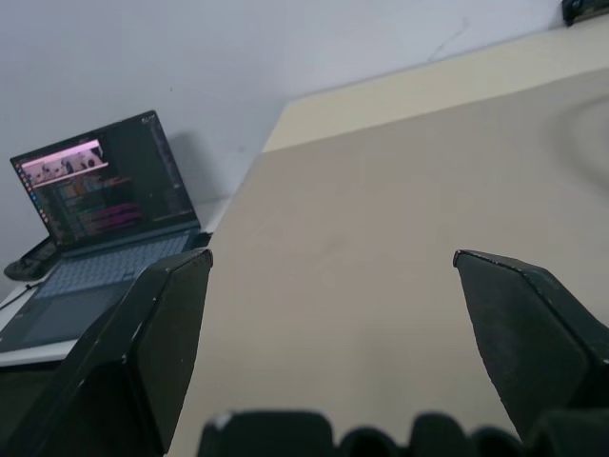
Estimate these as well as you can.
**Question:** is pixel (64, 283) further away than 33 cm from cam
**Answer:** Yes.

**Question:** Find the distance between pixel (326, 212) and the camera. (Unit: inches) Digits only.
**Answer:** 14.1

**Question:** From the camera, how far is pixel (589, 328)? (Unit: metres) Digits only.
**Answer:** 0.062

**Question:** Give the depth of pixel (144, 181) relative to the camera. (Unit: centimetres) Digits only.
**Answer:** 71.9

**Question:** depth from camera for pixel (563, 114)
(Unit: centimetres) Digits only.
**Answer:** 35.9

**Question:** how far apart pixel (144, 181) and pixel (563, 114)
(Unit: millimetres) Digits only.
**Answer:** 668

